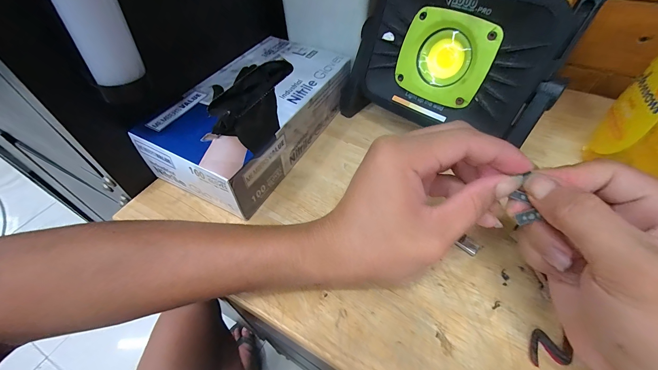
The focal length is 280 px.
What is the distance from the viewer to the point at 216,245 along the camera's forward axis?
0.18 metres

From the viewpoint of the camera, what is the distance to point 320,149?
32.4cm

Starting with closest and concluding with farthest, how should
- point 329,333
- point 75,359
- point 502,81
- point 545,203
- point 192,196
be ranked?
point 545,203
point 329,333
point 502,81
point 192,196
point 75,359

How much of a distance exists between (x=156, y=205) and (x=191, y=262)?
138mm

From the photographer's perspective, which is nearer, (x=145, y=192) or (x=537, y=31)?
(x=537, y=31)

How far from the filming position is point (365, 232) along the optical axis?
0.542 ft

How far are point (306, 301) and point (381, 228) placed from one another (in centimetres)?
10.3

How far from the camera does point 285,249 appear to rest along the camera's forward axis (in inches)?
7.26

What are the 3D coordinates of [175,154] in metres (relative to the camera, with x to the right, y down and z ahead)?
(-0.131, -0.026, 0.238)

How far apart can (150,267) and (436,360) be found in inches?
7.96

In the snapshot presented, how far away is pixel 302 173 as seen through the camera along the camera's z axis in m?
0.30

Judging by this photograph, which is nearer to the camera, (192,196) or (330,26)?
(192,196)

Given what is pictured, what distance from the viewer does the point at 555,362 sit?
194mm

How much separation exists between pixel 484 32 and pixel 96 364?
144.8cm

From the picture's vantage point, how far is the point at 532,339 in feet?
0.66

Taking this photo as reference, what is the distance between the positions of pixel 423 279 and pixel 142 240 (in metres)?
0.21

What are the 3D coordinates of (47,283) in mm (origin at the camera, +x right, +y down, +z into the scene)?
(-170, 59, 169)

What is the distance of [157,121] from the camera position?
263 mm

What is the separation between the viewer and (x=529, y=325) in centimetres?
20.9

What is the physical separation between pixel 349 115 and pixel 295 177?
114 mm

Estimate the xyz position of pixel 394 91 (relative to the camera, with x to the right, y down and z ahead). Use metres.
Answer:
(0.072, -0.102, 0.304)

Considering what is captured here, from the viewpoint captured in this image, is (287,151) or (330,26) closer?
(287,151)

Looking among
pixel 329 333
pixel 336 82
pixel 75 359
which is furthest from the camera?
pixel 75 359
